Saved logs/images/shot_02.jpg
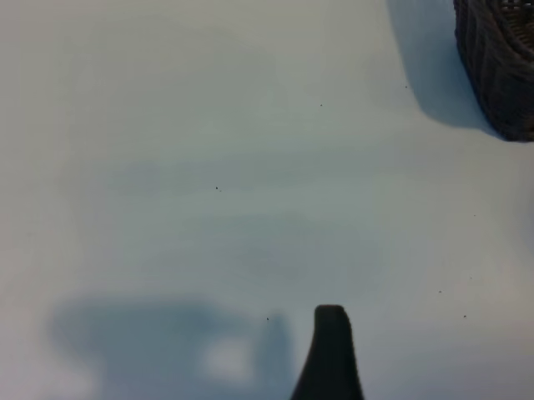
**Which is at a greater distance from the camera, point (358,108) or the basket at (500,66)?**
Between the basket at (500,66) and point (358,108), the one that lies farther from the camera is point (358,108).

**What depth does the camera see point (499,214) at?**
The camera is separated from point (499,214) by 308 mm.

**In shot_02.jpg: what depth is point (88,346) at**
Looking through the camera, point (88,346) is about 269 mm away.

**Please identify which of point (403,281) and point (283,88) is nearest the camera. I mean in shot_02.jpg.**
Comparing point (403,281) with point (283,88), the nearer to the camera is point (403,281).

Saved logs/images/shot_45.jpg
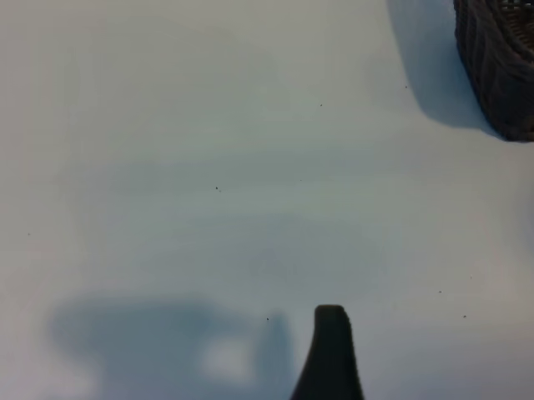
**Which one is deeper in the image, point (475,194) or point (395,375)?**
Out of point (395,375) and point (475,194), the one further from the camera is point (475,194).

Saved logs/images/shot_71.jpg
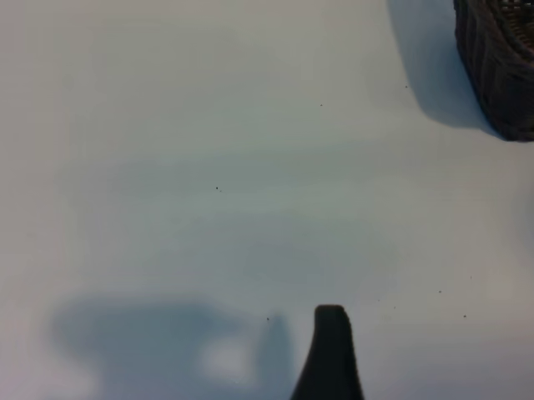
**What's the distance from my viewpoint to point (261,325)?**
Relative to the camera, point (261,325) sits at a depth of 273 mm.

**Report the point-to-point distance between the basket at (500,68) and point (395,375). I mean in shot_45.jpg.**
The segment joining the basket at (500,68) and point (395,375) has a length of 215 mm.

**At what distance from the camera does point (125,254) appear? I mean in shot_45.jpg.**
The range from the camera to point (125,254) is 296 mm.

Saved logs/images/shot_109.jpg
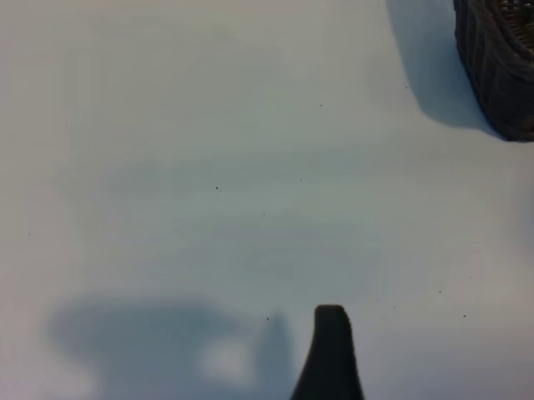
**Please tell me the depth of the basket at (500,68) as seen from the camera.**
In camera coordinates, the basket at (500,68) has a depth of 296 mm.

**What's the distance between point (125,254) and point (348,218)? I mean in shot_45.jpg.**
The straight-line distance between point (125,254) and point (348,218) is 157 mm.

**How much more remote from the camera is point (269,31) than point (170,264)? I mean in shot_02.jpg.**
The extra depth of point (269,31) over point (170,264) is 103 mm.

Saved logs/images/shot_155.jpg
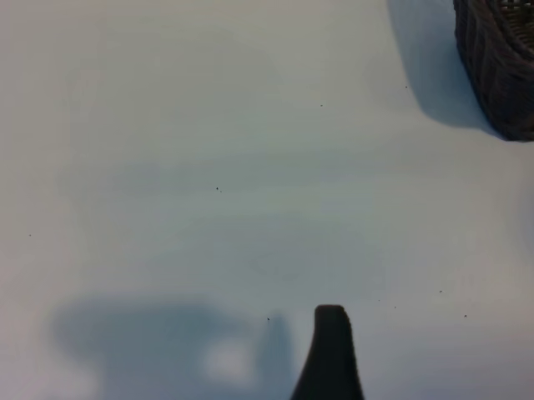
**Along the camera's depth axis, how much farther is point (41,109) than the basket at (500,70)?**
The depth offset of point (41,109) relative to the basket at (500,70) is 57 mm.

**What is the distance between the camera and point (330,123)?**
The photo places point (330,123) at a depth of 343 mm.

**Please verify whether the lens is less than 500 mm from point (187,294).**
yes

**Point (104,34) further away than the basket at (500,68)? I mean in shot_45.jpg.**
yes

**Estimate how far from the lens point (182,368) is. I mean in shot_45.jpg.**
The camera sees point (182,368) at a depth of 262 mm.

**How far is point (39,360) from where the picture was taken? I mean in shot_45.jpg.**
By my estimate, point (39,360) is 265 mm from the camera.

